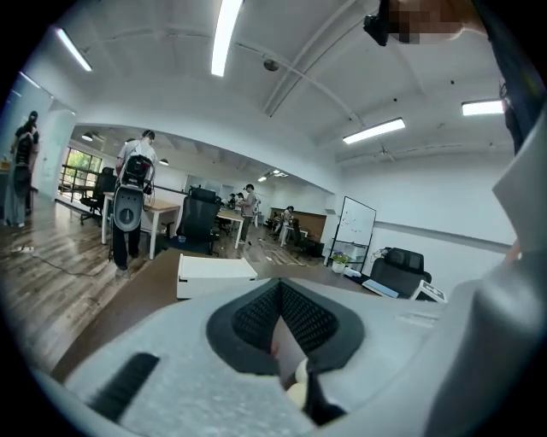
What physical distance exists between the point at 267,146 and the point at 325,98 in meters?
1.632

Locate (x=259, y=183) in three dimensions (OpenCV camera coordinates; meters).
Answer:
(-0.793, -1.332, 5.293)

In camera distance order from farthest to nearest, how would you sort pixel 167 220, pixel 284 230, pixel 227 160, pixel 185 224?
pixel 227 160, pixel 284 230, pixel 167 220, pixel 185 224

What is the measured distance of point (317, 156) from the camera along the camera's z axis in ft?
11.458

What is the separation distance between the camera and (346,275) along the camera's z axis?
78.2 cm

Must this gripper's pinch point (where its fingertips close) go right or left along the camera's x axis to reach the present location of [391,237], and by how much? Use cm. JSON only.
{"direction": "right", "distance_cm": 257.7}

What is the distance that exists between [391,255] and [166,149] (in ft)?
23.147

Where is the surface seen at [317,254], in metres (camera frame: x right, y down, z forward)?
(1.197, 1.203, 3.771)

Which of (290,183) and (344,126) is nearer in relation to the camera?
(344,126)

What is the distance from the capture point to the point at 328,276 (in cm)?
72.9

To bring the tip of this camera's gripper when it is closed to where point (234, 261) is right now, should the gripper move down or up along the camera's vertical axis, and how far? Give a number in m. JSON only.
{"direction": "down", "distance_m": 0.130}

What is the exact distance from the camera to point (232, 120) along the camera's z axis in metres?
2.462

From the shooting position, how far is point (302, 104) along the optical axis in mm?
2285

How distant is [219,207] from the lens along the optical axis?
174.2cm

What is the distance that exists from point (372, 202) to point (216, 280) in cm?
372.0

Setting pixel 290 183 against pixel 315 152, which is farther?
pixel 290 183

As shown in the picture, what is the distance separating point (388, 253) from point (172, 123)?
4159 millimetres

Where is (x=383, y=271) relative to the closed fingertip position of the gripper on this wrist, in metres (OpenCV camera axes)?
(0.965, 0.471, 0.839)

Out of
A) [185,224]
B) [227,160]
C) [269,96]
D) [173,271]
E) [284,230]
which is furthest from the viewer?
[227,160]

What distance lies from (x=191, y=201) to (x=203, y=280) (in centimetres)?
165.2

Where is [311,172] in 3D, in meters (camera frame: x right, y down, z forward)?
(0.919, -1.189, 3.427)

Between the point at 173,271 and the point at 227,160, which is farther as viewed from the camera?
the point at 227,160

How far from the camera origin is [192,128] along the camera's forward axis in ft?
7.040

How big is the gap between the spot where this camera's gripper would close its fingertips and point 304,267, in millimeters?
772

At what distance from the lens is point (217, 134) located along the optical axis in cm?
237.7

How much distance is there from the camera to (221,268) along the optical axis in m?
0.398

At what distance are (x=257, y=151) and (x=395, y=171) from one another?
11.090 feet
